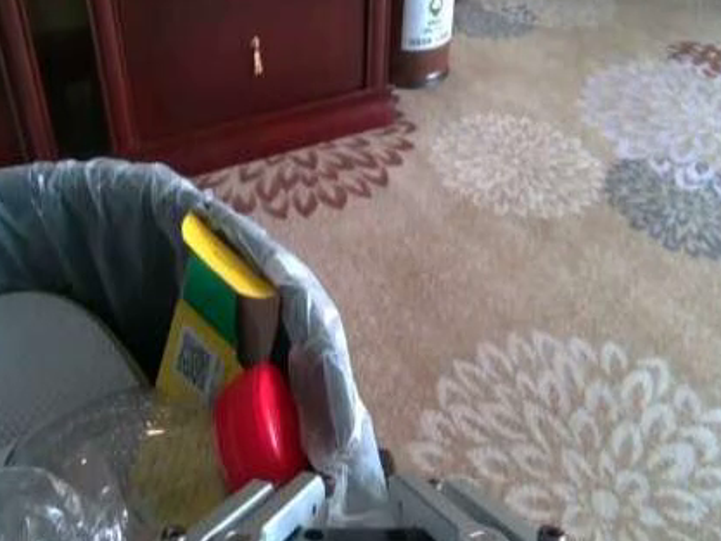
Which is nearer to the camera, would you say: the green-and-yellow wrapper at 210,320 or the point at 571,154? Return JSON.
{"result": "green-and-yellow wrapper at 210,320"}

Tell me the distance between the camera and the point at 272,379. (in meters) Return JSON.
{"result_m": 0.183}

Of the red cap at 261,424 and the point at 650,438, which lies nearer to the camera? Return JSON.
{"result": "red cap at 261,424"}

